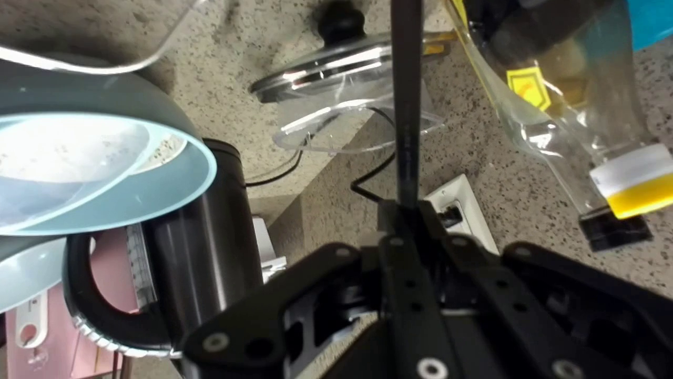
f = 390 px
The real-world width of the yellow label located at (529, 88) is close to 0.016 m.
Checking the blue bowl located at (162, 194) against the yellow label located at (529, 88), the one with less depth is the yellow label.
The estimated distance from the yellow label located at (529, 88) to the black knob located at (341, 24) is 0.187 m.
